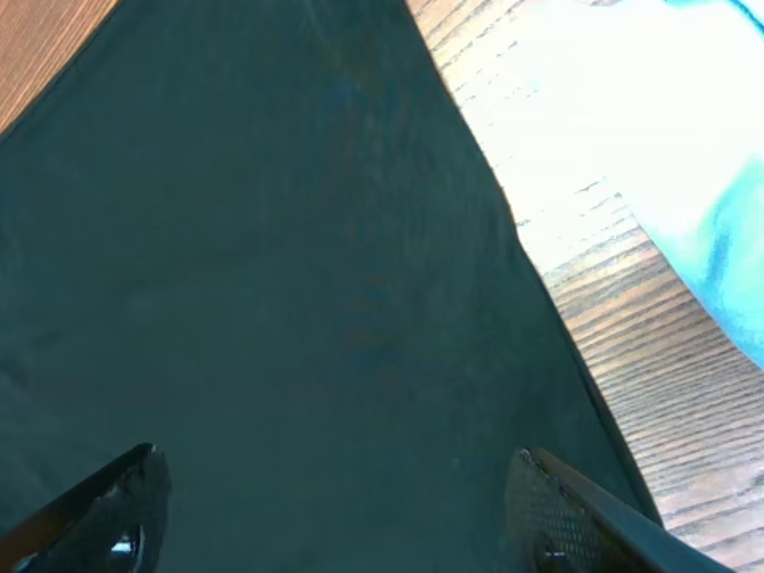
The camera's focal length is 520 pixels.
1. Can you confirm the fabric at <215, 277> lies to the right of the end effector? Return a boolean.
False
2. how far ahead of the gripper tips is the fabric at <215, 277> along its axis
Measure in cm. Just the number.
22.5
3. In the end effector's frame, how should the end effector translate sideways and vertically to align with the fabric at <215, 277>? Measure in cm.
7.7 left, 6.0 down
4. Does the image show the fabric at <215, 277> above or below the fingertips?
Above
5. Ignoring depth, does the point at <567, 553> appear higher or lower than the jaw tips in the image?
Lower
